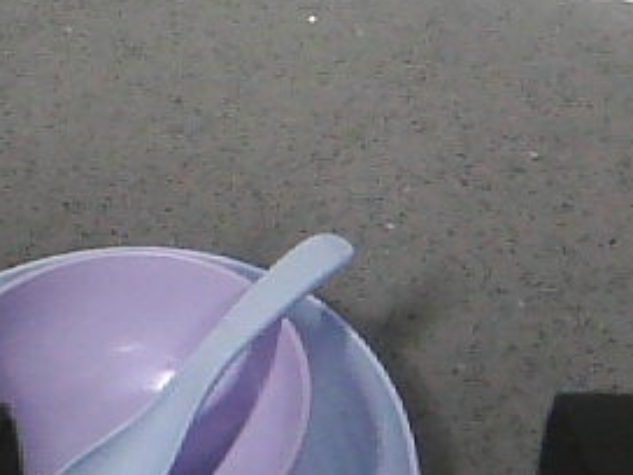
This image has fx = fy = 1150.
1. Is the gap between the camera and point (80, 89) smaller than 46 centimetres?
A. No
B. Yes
A.
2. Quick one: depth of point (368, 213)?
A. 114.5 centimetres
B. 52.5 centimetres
B.
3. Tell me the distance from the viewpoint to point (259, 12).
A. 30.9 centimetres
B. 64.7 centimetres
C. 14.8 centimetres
B.
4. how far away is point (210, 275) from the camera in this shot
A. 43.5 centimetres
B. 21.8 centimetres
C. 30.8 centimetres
A.
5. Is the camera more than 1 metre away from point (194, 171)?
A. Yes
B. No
B.
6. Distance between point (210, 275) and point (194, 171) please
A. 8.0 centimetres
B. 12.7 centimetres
B.
